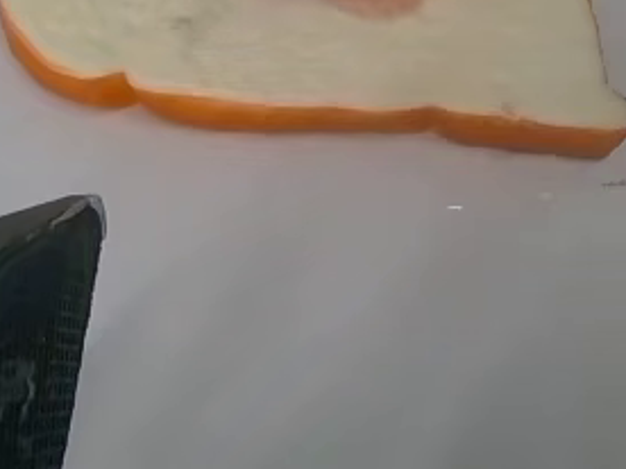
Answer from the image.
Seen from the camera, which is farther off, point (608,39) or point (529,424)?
Point (608,39).

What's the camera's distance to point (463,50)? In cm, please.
19.2 cm.

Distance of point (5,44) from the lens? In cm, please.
19.4 cm.

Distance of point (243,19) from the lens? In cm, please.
19.0 cm.

